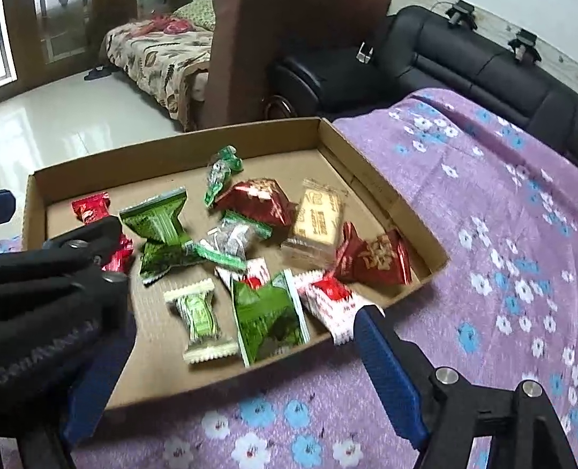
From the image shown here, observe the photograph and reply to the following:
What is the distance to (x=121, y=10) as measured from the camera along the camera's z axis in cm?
211.8

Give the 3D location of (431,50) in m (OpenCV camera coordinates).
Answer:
(0.669, -0.802, 1.216)

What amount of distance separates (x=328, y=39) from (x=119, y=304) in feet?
5.18

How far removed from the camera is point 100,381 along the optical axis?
0.246 feet

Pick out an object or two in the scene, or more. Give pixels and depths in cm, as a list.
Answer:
- cardboard tray (388, 199): 29.1 cm
- green packet (270, 318): 18.0 cm

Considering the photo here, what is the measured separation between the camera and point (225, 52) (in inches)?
44.96

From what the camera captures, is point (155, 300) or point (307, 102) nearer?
point (155, 300)

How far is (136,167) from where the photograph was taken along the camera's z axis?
0.881 feet

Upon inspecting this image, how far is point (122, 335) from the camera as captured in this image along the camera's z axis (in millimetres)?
83

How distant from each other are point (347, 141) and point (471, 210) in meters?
0.18

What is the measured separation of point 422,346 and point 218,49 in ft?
4.26

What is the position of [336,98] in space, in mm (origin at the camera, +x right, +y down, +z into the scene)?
(198, -526, 1209)

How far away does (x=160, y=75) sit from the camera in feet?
5.05

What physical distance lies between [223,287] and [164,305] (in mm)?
44

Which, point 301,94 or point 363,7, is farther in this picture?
point 363,7

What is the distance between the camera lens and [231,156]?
0.974 ft

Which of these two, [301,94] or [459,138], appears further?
[301,94]

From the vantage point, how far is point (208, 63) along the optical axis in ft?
4.54
